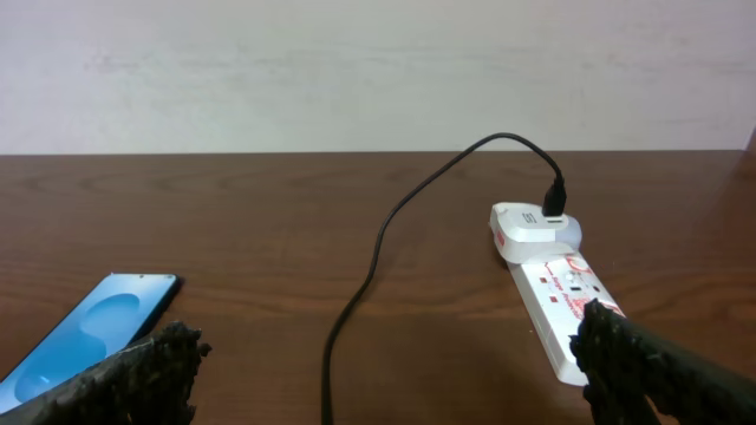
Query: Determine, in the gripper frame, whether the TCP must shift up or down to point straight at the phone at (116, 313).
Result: down
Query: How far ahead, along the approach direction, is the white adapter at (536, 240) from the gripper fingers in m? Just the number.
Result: 0.212
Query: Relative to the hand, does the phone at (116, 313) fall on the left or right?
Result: left
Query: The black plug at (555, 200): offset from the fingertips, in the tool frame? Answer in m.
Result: right: 0.155, down: 0.057, forward: 0.233
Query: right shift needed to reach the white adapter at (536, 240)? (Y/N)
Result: Y
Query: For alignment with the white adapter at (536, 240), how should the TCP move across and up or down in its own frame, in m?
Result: right: 0.135, down: 0.085
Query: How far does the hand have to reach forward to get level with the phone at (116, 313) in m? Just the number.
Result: 0.177
